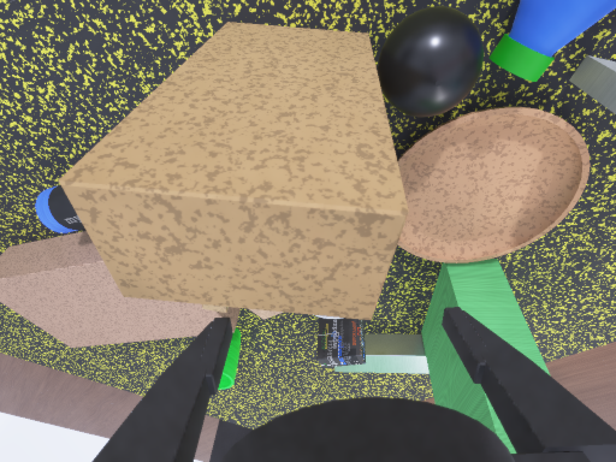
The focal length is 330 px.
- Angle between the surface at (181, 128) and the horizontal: 90 deg
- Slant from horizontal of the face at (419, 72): 23 deg
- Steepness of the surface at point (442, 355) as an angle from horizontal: 90 deg
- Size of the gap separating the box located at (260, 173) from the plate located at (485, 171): 4.5 cm
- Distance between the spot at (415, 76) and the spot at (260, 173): 12.5 cm
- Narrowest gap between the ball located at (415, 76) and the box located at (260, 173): 0.6 cm
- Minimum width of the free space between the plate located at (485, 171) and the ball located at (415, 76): 2.1 cm
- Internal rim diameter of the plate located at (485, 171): 14.4 cm
